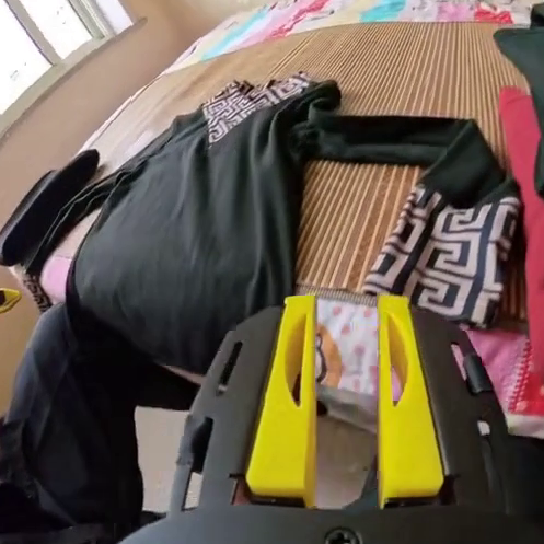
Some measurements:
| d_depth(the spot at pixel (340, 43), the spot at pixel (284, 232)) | 293 millimetres |
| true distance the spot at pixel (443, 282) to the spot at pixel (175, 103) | 824 millimetres |
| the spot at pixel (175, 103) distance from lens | 762 millimetres |
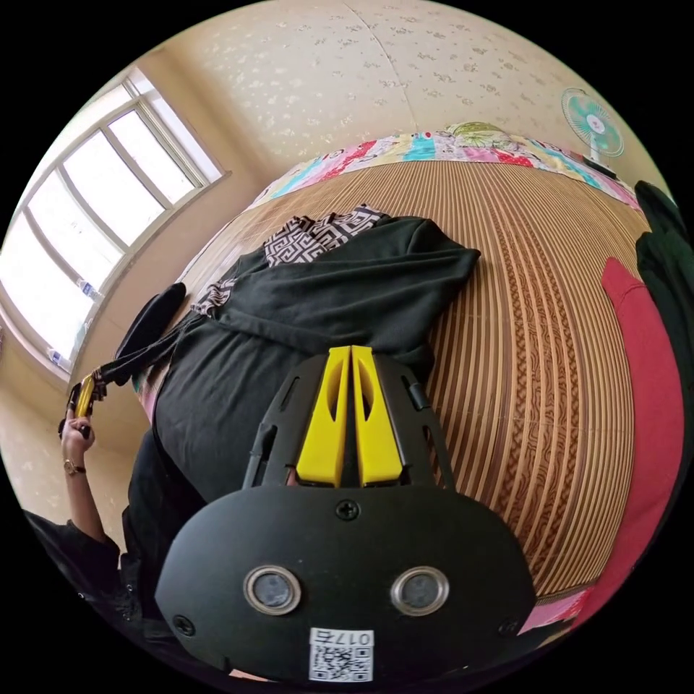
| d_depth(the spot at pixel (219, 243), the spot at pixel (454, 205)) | 390 millimetres |
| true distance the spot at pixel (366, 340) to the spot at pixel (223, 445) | 178 millimetres |
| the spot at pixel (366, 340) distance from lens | 175 millimetres |
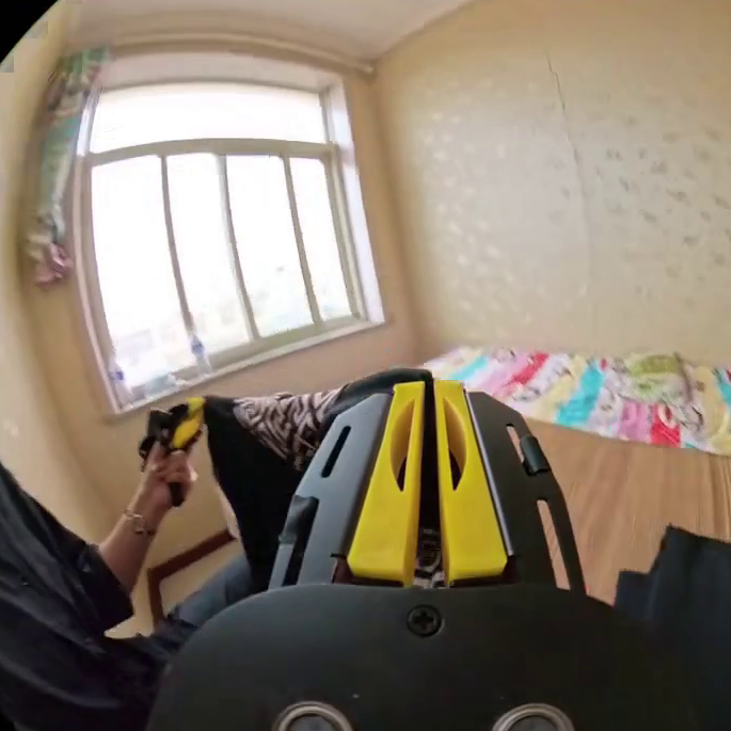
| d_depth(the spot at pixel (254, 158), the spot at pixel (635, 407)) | 847 millimetres |
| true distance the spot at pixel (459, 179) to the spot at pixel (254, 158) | 1284 millimetres |
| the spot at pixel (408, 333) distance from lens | 2178 millimetres |
